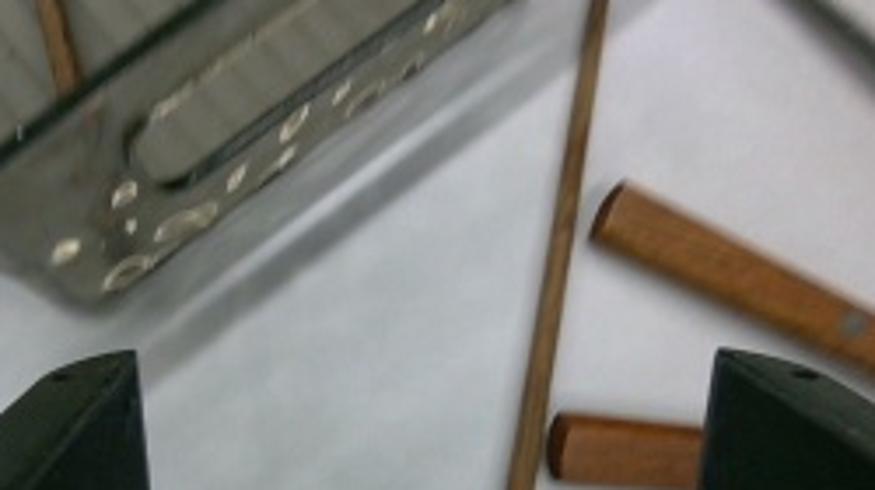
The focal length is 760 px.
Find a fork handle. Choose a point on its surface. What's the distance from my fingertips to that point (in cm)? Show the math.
Where the fingertips would meet: at (428, 390), depth ~ 11.4 cm
Fork handle: at (638, 225), depth ~ 17.9 cm
Ahead = object depth - fingertip depth = 17.9 - 11.4 = 6.5 cm
Right of the fingertips ~ 5.5 cm
Down from the fingertips ~ -3.5 cm
Distance = sqrt(ahead**2 + right**2 + down**2) = sqrt(6.5**2 + 5.5**2 + (-3.5)**2) = 9.2 cm
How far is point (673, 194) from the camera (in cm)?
19.2
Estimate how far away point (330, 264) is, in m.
0.187
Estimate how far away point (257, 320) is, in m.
0.185
